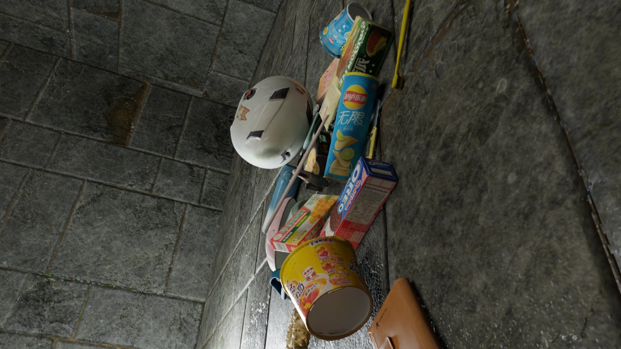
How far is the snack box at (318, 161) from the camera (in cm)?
109.0
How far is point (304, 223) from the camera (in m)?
0.870
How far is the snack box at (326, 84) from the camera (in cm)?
120.4
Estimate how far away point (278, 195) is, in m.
1.279
